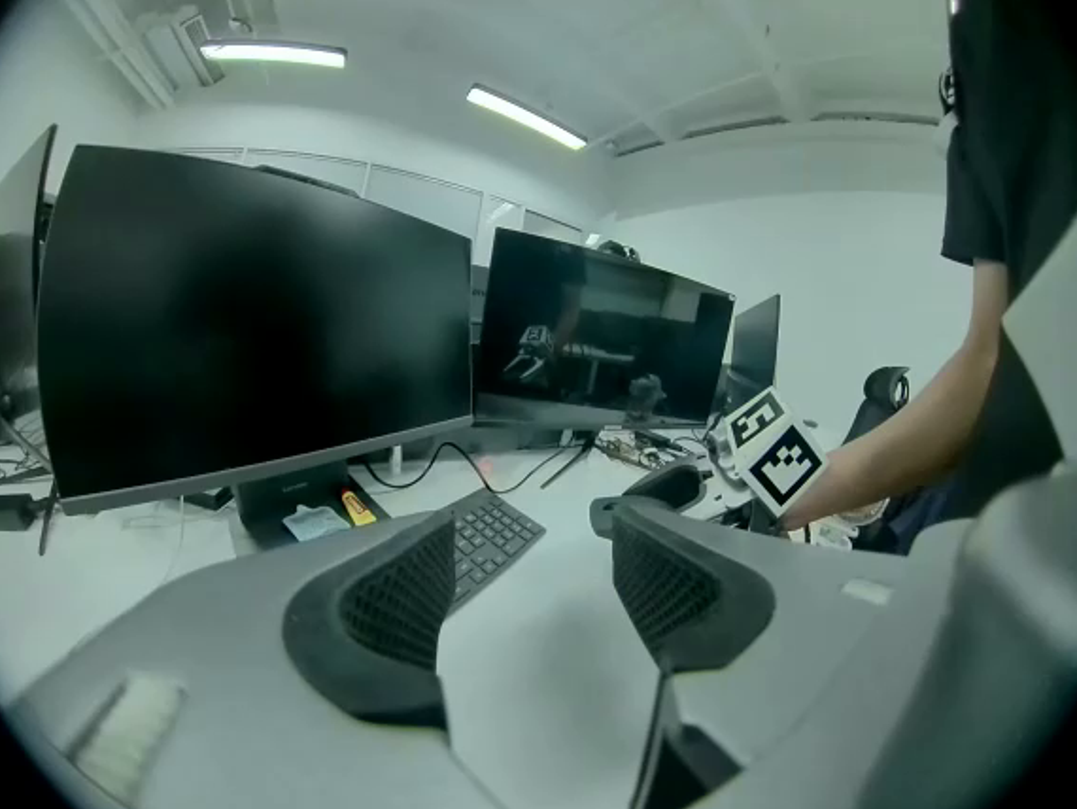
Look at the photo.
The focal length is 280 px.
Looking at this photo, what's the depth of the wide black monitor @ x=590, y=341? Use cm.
About 55.6 centimetres from the camera.

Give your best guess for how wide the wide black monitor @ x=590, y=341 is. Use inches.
14.1 inches, roughly.

